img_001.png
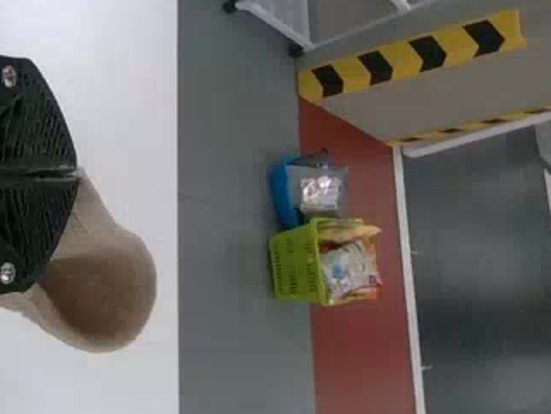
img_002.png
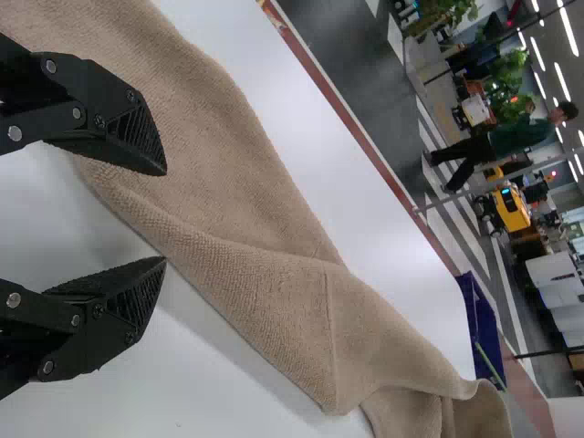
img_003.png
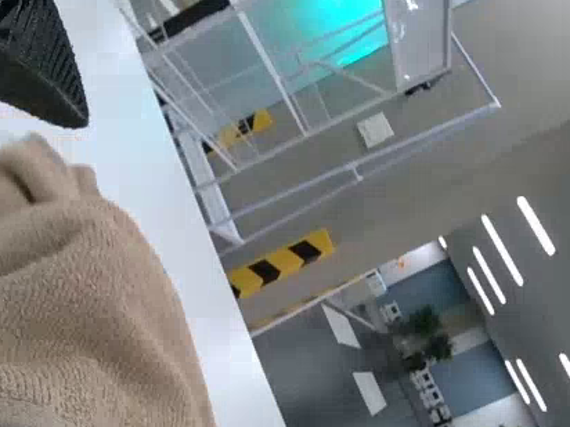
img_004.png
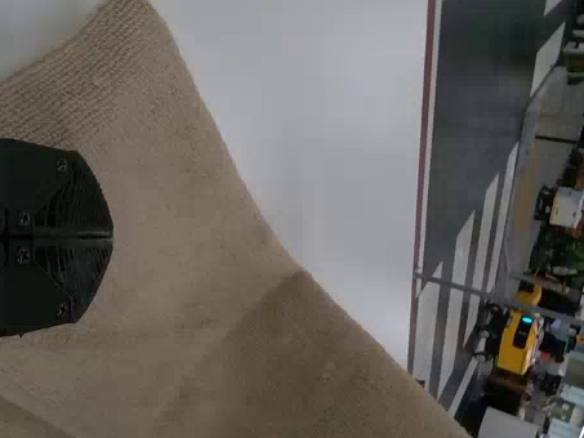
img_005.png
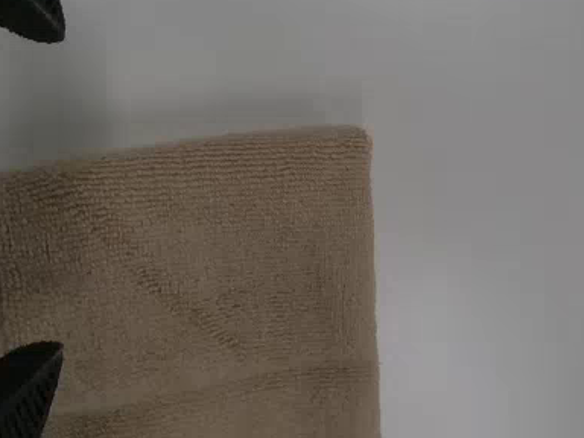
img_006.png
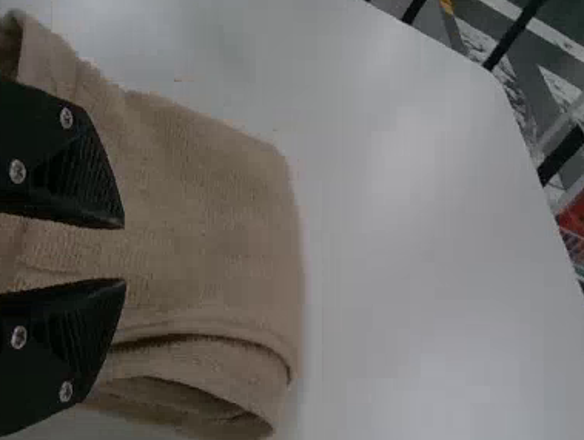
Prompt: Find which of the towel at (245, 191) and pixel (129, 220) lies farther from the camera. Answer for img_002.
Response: towel at (245, 191)

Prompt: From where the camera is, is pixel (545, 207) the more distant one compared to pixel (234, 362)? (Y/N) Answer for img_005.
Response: Y

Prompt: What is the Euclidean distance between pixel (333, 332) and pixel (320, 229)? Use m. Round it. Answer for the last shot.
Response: 0.1

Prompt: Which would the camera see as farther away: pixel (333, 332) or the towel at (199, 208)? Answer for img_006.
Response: pixel (333, 332)

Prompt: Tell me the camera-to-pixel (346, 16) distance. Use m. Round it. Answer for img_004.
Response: 0.4

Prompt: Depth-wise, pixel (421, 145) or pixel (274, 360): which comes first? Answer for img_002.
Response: pixel (274, 360)

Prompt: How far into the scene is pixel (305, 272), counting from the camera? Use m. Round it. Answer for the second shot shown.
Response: 0.3

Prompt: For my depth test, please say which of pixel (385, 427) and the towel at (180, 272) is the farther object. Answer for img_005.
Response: pixel (385, 427)

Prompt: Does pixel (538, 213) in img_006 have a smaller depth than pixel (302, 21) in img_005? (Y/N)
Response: N

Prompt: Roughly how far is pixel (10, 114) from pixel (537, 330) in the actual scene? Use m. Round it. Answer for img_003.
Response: 9.6

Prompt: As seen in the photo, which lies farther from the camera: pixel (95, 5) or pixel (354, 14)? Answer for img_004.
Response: pixel (354, 14)

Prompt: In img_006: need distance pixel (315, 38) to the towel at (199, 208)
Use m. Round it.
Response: 0.4

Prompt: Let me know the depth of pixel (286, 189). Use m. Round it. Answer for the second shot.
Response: 0.3

